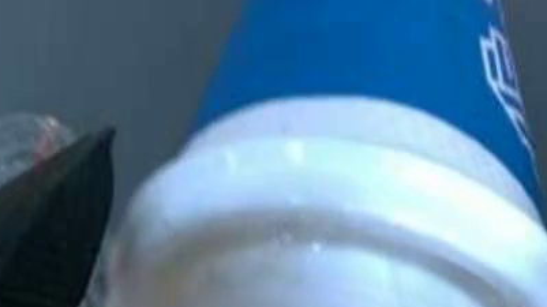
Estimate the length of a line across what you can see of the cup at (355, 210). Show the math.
Real size ≈ 8.1 cm
Opposite edges: (106, 283), (535, 159)
Size in pixels = √((535 - 106)² + (283 - 159)²) = 447 px
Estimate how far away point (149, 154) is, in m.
0.21
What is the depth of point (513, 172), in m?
0.12
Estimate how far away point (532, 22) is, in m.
0.23
